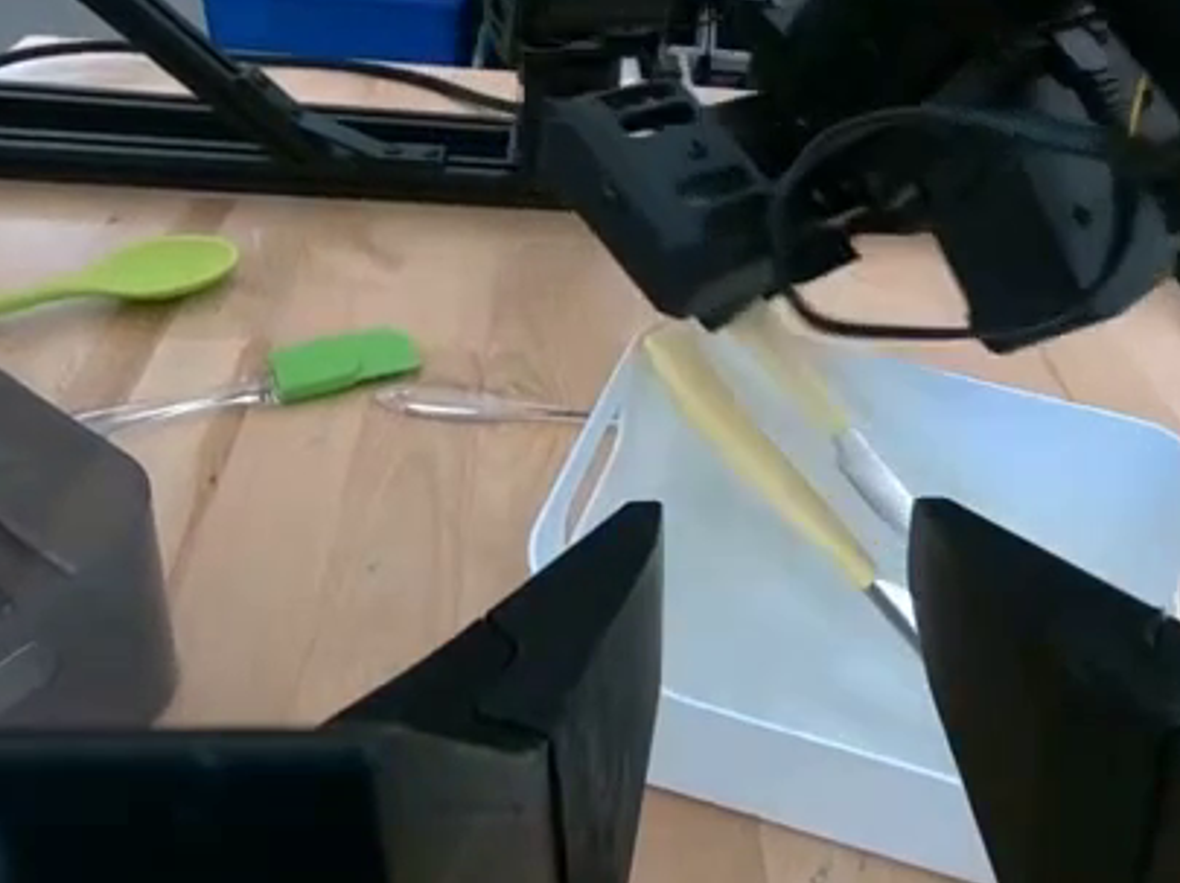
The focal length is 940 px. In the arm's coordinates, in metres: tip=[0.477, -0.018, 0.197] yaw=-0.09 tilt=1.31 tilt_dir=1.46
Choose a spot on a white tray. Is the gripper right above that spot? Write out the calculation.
White tray: at (799, 738)
Where the gripper would land: below the picture
Offset right in the picture ~ 0.029 m
Offset up in the picture ~ 0.060 m
Picture right, in the arm's axes = (cos(yaw), sin(yaw)) = (cos(-0.09), sin(-0.09)) = (0.996, -0.090)
Picture up, in the arm's axes = (-sin(yaw), cos(yaw)) = (0.090, 0.996)
Move = offset right * picture right + offset up * picture up = 0.029 * (0.996, -0.090) + 0.060 * (0.090, 0.996) = (0.034, 0.057) m
Goal = tip + move = (0.477, -0.018) + (0.034, 0.057) = (0.511, 0.039) m
Length of the move = sqrt(0.034**2 + 0.057**2) = 0.066 m
Lined up (within 0.02 m)? 0.066 >= 0.02, so no
